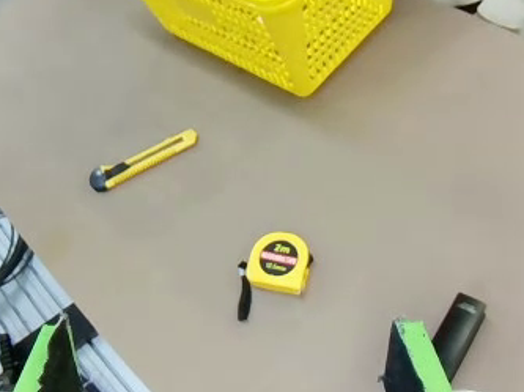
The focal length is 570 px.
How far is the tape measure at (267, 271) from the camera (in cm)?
57.8
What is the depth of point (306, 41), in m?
0.593
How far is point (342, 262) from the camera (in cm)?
55.0
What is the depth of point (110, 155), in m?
0.727
